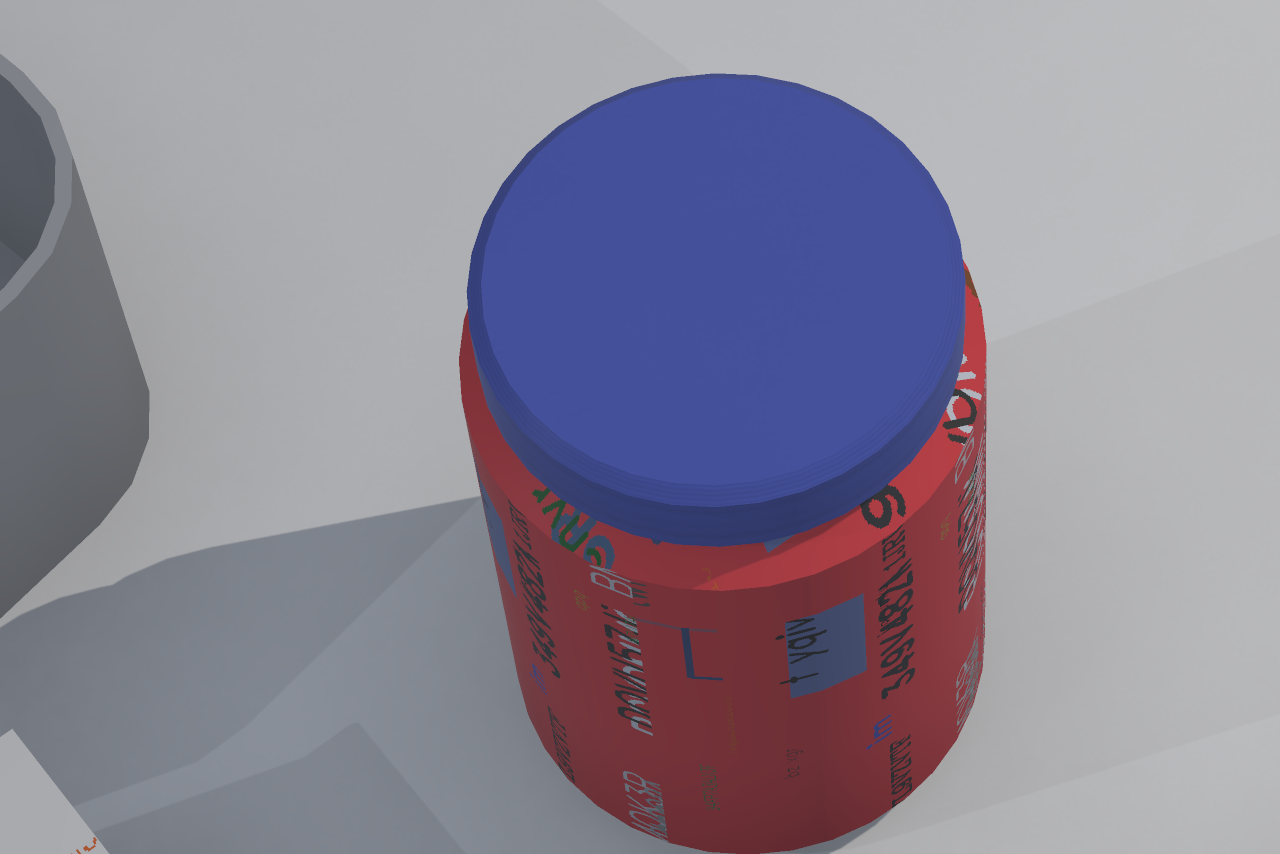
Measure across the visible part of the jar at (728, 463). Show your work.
Actual size ≈ 6.8 cm
Edge pixels: (475, 463), (985, 463)
Apparent size = 985 − 475 = 510 px
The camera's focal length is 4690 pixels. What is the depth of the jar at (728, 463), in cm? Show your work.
Depth = focal length × actual size / apparent size = 4690 × 6.8 / 510 = 62.5 cm
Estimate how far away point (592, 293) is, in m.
0.59
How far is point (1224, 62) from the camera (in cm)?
73.4
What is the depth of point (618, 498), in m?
0.58
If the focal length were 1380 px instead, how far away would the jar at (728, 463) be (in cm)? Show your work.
Depth = focal length × actual size / apparent size = 1380 × 6.8 / 510 = 18.4 cm
